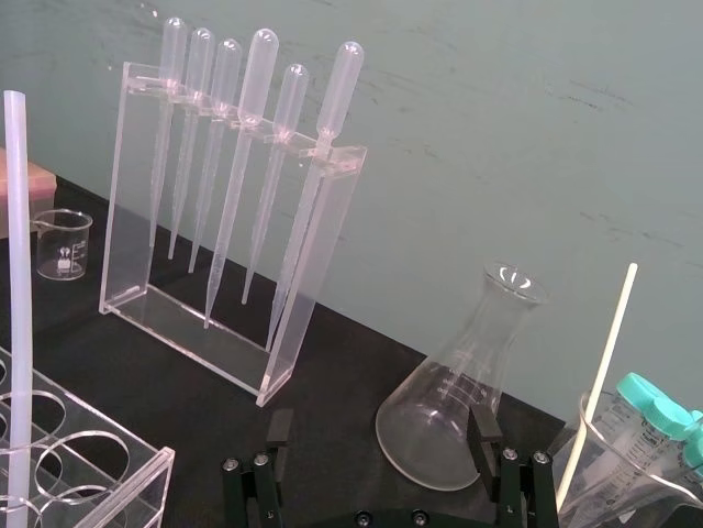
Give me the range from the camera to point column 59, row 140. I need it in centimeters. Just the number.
86.1

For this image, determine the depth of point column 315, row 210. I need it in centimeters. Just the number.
25.5

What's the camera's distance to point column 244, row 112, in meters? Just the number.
0.251

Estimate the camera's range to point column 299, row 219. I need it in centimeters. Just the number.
27.3

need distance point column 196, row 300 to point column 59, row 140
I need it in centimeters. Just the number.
71.1

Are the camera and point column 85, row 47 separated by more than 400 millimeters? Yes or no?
yes

